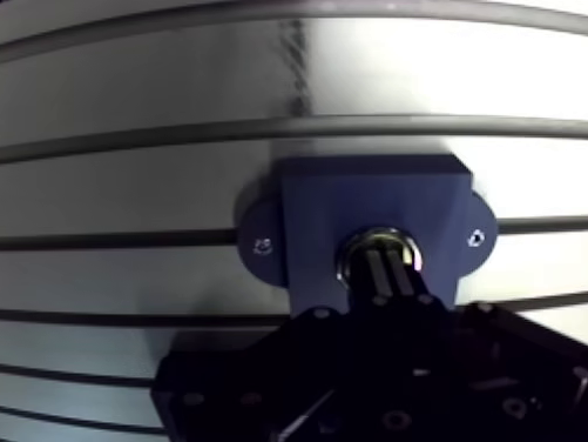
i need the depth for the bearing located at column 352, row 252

The camera is 17.6 cm from the bearing located at column 352, row 252.

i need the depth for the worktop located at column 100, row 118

The camera is 18.2 cm from the worktop located at column 100, row 118.

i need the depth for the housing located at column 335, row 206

The camera is 17.3 cm from the housing located at column 335, row 206.

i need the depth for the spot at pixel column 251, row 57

The camera is 17.1 cm from the spot at pixel column 251, row 57.

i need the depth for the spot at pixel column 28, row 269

The camera is 21.9 cm from the spot at pixel column 28, row 269.

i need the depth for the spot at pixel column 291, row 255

The camera is 18.3 cm from the spot at pixel column 291, row 255.

